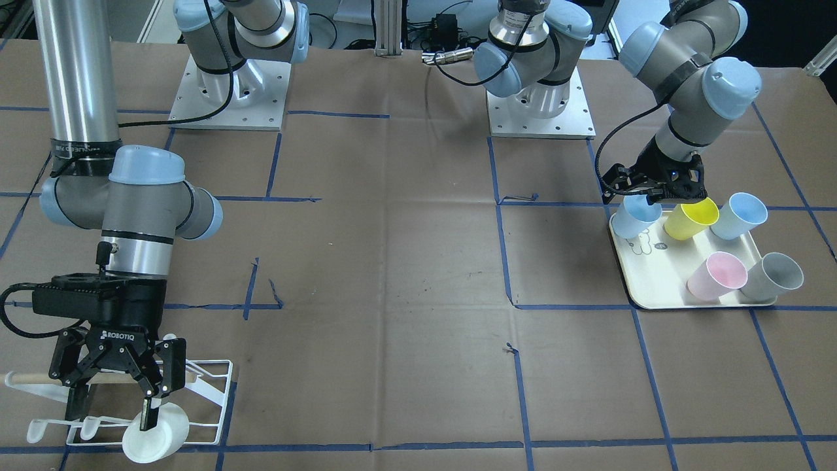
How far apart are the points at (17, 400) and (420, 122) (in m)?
0.917
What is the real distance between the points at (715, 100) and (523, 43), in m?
0.359
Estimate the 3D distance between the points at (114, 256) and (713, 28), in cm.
87.3
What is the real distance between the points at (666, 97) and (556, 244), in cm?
35.3
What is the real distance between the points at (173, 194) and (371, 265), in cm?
41.5
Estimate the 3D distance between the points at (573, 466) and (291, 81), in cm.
102.9
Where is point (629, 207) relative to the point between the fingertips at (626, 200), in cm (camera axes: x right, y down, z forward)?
2.4, 1.0, 4.1
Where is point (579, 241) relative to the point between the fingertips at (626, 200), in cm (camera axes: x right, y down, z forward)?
-7.7, 8.0, 4.9
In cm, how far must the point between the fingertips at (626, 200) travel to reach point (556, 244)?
15.9
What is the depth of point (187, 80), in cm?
110.1
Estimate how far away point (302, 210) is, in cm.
95.0
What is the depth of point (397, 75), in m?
1.155
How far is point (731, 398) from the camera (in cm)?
79.9
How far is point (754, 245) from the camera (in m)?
0.948
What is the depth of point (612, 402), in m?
0.787
